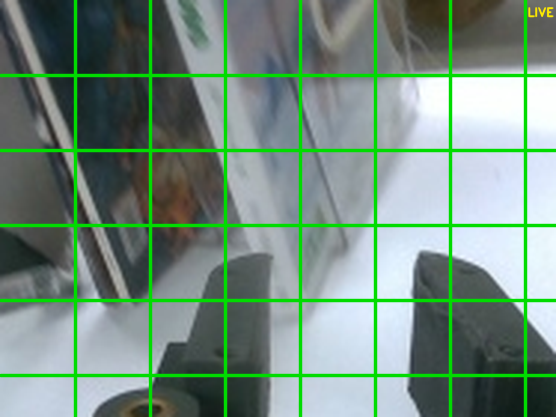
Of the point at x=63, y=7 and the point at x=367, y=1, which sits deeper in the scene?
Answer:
the point at x=367, y=1
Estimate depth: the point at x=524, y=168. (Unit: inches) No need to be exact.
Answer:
14 in
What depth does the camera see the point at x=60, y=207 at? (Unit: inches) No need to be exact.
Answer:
13 in
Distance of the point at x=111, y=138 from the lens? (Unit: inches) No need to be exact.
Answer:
12 in
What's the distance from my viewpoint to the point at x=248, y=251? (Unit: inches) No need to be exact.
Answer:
14 in
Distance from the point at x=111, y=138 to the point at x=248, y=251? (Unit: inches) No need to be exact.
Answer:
4 in
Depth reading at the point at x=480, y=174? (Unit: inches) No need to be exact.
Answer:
14 in
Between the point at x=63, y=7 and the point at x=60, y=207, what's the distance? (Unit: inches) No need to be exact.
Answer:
4 in
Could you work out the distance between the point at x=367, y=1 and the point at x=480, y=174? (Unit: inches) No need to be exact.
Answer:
4 in
